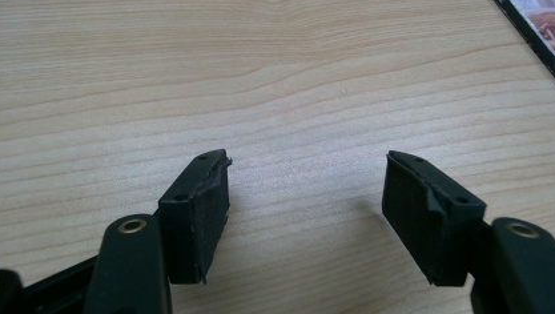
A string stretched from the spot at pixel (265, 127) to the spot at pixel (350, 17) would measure 8.5 centimetres.
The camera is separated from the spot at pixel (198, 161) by 8.4 centimetres.
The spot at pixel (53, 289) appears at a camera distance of 6.1 centimetres.
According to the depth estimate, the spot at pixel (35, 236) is 9.9 centimetres from the camera.
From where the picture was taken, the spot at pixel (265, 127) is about 12.3 centimetres away.
